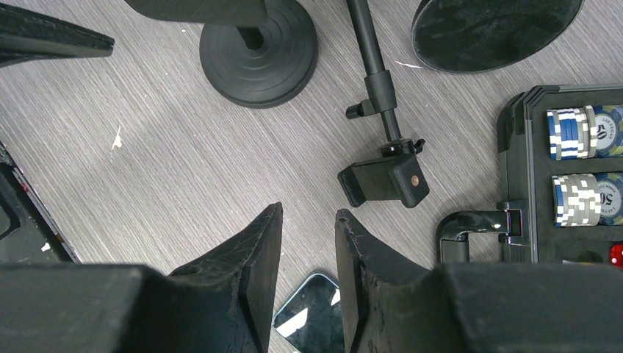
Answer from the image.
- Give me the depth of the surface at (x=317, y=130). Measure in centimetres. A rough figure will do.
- around 30 cm
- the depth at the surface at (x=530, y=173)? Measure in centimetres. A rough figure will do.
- around 24 cm
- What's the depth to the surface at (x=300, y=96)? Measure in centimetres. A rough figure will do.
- around 31 cm
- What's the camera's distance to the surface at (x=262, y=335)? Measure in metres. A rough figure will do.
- around 0.09 m
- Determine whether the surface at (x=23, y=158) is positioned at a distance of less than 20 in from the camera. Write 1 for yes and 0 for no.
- 1
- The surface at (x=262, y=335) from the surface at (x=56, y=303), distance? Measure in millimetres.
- around 73 mm
